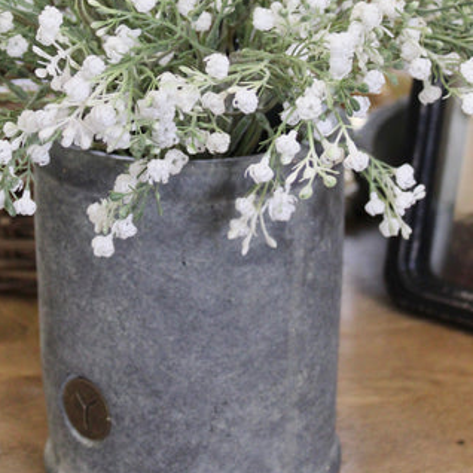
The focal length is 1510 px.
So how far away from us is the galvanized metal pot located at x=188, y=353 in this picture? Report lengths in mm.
708

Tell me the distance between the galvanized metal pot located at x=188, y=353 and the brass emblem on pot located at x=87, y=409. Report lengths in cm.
6.5

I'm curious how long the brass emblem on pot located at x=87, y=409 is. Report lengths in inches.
1.3

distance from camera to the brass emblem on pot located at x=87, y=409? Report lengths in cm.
73.6

